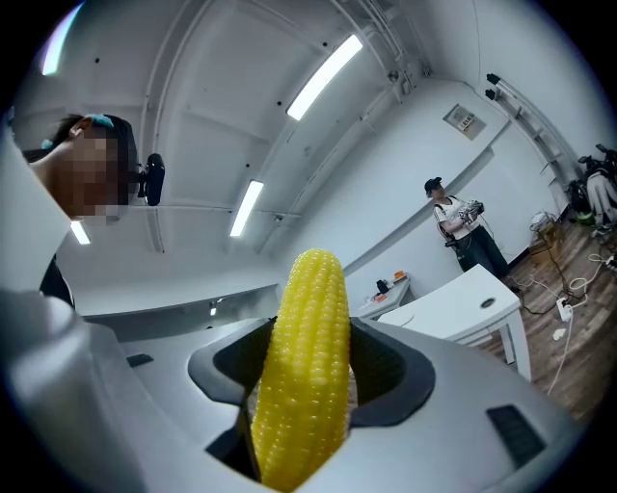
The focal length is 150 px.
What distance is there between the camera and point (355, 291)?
2701mm

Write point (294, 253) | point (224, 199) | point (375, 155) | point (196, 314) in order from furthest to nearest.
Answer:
point (196, 314), point (294, 253), point (224, 199), point (375, 155)

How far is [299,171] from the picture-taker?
8.735 ft

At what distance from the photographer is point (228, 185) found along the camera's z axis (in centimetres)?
229.4

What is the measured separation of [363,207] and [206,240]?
3.52 metres

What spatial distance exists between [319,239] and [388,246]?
1419 mm

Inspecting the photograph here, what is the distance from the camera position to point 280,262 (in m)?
4.17

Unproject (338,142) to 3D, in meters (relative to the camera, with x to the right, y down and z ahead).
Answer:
(0.485, -1.726, 2.089)

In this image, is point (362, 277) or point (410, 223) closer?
point (410, 223)

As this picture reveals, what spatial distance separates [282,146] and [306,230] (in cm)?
186.4

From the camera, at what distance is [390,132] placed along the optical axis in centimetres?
188.8

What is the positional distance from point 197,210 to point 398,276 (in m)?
3.72

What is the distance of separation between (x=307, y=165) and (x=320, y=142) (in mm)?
486

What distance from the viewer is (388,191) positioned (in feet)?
6.81

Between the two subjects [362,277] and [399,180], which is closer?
[399,180]

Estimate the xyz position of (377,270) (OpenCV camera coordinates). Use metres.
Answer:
(1.181, 0.419, 2.385)

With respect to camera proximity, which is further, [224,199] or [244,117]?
[224,199]

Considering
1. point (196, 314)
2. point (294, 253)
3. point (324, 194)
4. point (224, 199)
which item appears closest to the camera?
point (224, 199)

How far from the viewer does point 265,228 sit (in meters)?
3.64

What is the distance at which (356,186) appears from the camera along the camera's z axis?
2.45m

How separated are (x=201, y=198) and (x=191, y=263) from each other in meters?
1.60

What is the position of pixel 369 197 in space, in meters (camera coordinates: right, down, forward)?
(1.021, -0.821, 2.306)

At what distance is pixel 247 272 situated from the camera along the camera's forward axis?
3568 millimetres
